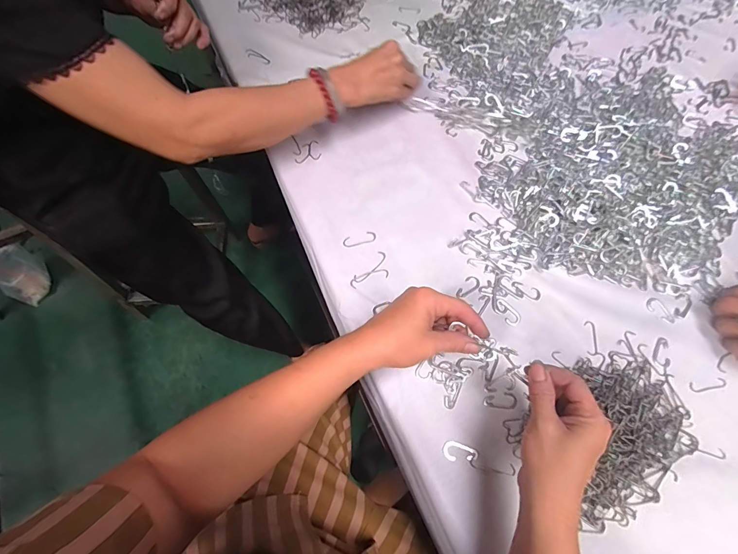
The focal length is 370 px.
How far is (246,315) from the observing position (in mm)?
939

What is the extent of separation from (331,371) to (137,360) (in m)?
1.106

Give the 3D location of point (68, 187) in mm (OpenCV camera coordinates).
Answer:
(-465, -138, 579)

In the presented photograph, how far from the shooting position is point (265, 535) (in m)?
0.365

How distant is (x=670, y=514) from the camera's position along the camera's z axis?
0.375 meters

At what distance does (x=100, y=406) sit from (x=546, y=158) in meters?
1.399

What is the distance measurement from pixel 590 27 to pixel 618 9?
8.6 cm

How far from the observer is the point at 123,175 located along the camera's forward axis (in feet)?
2.017

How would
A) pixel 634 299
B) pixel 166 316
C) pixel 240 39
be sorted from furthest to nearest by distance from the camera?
pixel 166 316 > pixel 240 39 > pixel 634 299

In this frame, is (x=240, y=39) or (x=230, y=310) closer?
(x=240, y=39)

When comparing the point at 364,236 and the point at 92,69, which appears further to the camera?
the point at 364,236

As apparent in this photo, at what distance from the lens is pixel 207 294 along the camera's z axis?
2.618ft

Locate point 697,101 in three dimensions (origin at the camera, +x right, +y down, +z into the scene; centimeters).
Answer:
(54.4, -29.1, 62.1)

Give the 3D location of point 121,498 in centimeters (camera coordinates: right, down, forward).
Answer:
(-16.5, 14.7, 25.0)

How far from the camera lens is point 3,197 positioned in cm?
55.1

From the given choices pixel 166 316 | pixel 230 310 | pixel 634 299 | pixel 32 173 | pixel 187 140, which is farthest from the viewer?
pixel 166 316

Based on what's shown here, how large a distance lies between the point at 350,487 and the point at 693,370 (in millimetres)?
433

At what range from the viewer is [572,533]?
284 millimetres

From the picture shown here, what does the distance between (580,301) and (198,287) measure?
2.260 ft

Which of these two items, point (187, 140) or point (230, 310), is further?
point (230, 310)

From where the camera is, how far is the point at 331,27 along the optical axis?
0.685 m

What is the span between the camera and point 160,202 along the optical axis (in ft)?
2.196

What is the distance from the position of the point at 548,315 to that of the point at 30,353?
58.33 inches
